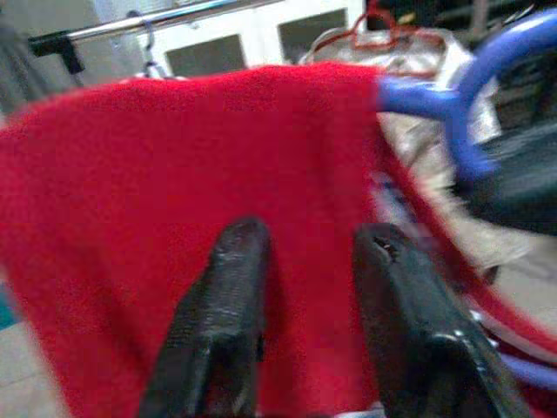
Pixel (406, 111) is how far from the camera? 9.3 centimeters.
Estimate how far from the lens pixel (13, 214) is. 10.3 centimeters.
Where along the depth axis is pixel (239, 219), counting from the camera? 9.9 centimeters.
